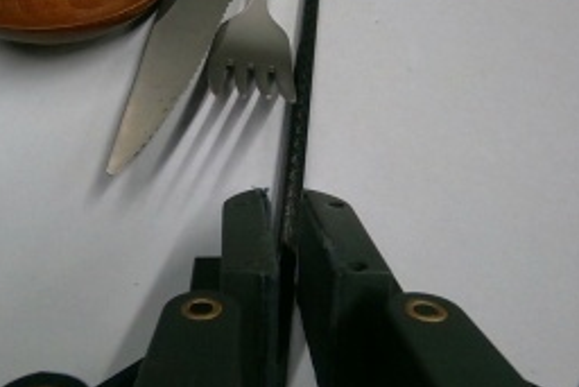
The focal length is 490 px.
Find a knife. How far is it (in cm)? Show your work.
Position in the image: (191, 7)
Edge pixels: (148, 43), (199, 67)
Span in the image = sqrt((199 - 148)^2 + (67 - 43)^2) = 56 px
True span ≈ 1.6 cm
Distance = focal length * true span / span in the image = 490 * 1.6 / 56 = 14.0 cm
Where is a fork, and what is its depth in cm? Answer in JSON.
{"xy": [252, 41], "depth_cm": 14.5}
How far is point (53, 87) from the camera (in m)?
0.13
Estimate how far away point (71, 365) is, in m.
0.10
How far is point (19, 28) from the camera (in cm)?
12.4
